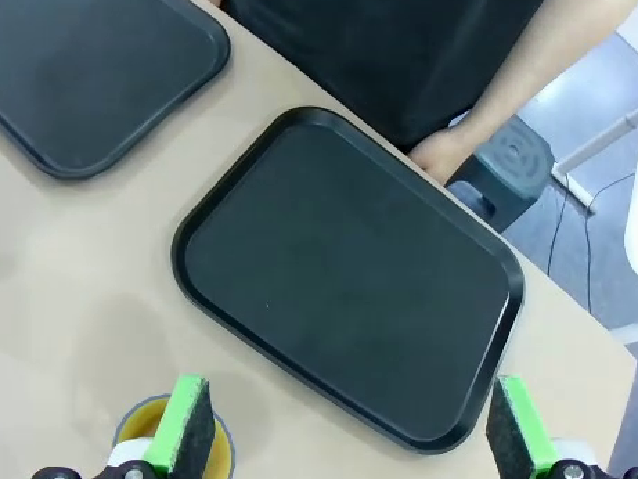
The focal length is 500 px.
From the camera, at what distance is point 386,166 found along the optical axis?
555mm

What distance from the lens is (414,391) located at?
0.471 m

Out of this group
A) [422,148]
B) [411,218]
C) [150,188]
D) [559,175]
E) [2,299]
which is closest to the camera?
[2,299]

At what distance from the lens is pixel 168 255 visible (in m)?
0.446

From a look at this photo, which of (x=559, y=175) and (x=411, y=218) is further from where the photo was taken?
(x=559, y=175)

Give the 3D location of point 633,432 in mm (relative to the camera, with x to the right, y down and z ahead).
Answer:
(1207, 766, 1575)

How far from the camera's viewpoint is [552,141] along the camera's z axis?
196.8 centimetres

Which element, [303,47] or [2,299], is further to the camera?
[303,47]

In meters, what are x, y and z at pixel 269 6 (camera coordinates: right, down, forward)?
(-0.066, -0.288, 0.574)

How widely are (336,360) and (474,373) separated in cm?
15.5

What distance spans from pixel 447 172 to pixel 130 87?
1.317ft

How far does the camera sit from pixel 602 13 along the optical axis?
42.8 centimetres

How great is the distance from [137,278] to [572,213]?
1.873 m

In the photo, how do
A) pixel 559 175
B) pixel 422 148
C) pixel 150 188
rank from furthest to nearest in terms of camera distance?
pixel 559 175
pixel 422 148
pixel 150 188

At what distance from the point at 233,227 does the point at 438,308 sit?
0.744 ft

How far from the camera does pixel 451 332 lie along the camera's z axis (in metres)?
0.507

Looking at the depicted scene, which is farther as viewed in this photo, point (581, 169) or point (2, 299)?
point (581, 169)

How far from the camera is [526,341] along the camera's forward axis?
541 millimetres

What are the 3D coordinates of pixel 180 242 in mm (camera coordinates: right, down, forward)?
(-125, 3, 441)

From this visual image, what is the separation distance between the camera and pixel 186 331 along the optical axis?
1.403ft

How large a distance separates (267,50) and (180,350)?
14.06 inches

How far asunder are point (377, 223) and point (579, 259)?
1.586 meters

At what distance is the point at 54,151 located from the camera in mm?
439
